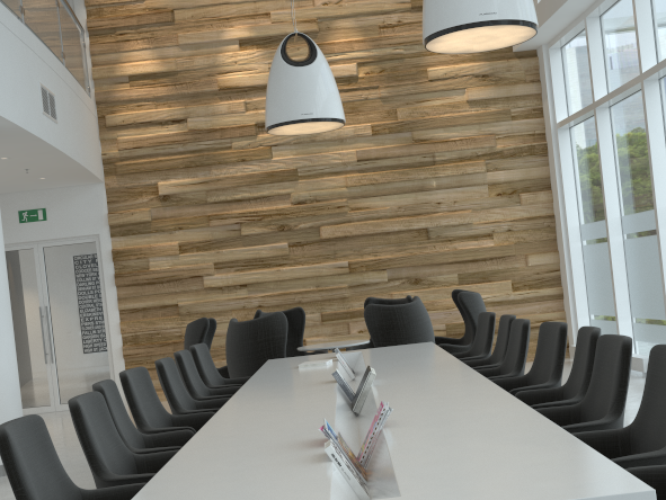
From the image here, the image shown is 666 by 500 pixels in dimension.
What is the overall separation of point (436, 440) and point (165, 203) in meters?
10.8

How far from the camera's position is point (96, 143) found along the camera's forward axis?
45.0 ft

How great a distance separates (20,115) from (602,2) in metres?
6.43

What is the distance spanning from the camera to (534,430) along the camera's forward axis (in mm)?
3644

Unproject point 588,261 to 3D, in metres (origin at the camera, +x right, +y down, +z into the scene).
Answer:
(3.41, 0.16, 13.17)

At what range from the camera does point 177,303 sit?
13925mm

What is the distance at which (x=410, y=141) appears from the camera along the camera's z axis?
45.5 feet

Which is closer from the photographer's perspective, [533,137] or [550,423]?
[550,423]

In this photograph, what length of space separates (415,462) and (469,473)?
1.05 feet

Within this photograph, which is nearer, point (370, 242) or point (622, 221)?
point (622, 221)

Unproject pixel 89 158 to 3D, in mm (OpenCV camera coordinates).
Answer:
(-3070, -1155, 12854)

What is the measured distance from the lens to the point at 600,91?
11.9 m

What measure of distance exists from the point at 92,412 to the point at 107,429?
14 centimetres

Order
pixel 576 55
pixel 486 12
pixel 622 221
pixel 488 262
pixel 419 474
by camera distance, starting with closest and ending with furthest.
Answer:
1. pixel 419 474
2. pixel 486 12
3. pixel 622 221
4. pixel 576 55
5. pixel 488 262

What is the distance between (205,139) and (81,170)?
1966 millimetres

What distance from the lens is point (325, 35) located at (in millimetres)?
13955

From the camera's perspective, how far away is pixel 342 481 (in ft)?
11.0

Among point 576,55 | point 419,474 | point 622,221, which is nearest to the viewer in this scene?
point 419,474

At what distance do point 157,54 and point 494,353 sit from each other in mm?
7959

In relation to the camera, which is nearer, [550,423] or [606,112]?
[550,423]

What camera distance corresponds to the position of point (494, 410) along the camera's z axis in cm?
428

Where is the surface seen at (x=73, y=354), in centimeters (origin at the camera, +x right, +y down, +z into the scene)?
(-361, 146, 1411)

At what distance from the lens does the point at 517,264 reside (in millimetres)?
13731
